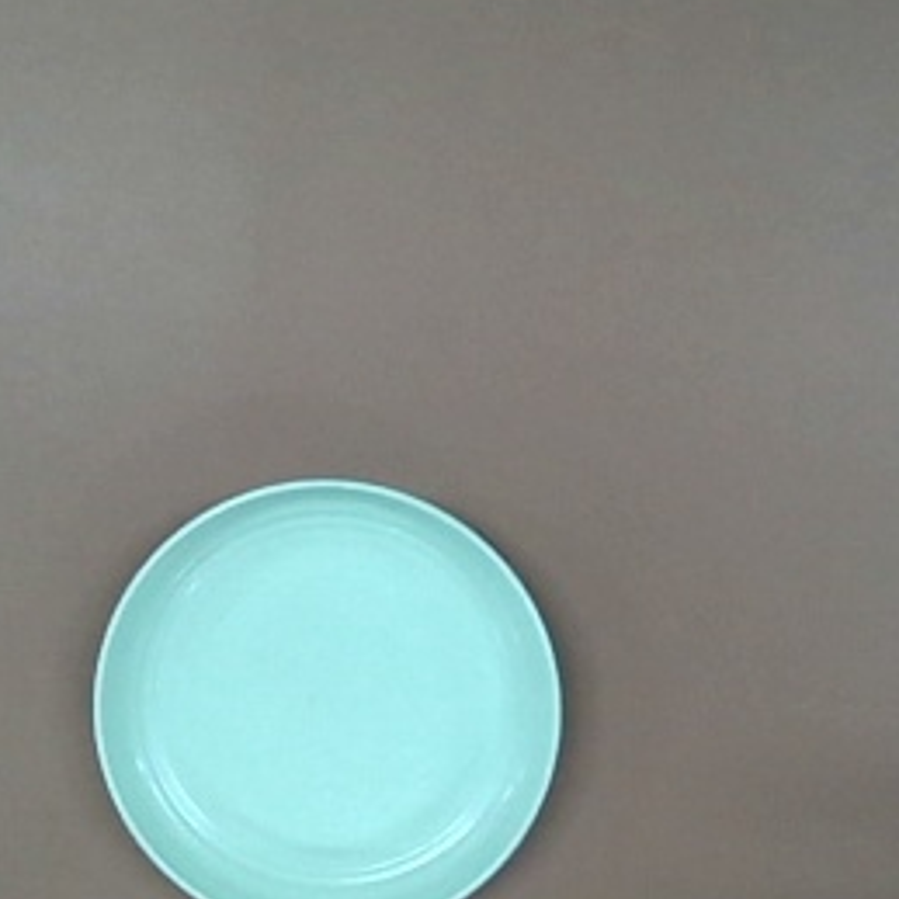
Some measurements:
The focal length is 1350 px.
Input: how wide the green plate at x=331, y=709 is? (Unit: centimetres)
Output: around 20.0 cm
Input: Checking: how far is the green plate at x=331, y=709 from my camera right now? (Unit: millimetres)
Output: around 592 mm
